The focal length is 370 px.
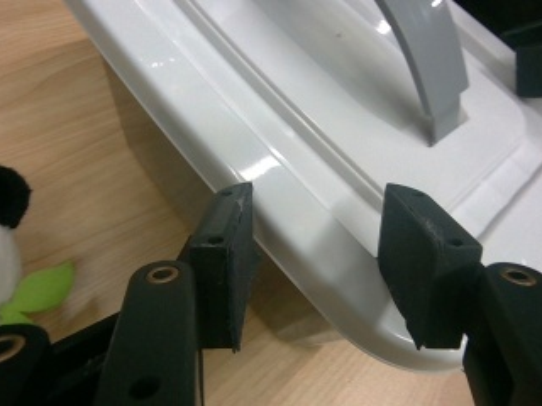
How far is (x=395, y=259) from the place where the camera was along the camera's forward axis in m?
0.088

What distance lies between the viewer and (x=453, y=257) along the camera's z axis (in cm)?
6.8

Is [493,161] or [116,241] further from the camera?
[116,241]

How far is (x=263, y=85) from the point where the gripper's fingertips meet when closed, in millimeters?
78

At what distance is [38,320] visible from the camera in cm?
19.7

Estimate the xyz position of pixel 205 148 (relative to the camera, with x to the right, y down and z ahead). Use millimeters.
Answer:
(-20, -17, 115)

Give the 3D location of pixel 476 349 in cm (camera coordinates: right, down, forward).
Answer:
(3.7, 2.7, 6.5)

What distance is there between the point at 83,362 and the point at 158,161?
0.170 m

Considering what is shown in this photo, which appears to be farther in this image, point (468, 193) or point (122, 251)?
point (122, 251)

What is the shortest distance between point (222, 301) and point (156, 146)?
0.156 metres

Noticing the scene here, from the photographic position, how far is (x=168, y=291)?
0.066 metres

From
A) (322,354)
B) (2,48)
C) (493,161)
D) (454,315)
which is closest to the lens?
(454,315)

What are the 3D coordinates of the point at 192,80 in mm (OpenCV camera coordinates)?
(-28, -43, 130)

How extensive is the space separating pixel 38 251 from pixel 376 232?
19.2 cm

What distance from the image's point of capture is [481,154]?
156 millimetres

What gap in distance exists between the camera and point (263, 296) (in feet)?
0.725

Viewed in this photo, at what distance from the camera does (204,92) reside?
128 millimetres

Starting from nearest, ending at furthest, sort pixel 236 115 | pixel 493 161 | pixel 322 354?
1. pixel 236 115
2. pixel 493 161
3. pixel 322 354

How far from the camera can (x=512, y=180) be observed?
0.481 feet

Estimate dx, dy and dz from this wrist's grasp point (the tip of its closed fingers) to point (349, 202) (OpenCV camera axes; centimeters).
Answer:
(1.4, -0.8, 1.6)

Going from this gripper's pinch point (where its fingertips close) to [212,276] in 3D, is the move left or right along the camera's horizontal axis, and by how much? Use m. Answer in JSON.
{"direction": "left", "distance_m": 0.025}

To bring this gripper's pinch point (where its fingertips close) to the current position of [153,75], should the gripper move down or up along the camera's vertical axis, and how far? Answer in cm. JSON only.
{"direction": "up", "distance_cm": 5.2}

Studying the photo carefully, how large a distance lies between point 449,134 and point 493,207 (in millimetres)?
41

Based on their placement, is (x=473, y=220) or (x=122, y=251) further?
(x=122, y=251)

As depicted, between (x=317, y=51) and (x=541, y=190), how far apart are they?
0.116 meters

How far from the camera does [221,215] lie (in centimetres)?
8.5

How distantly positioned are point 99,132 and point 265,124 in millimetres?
169
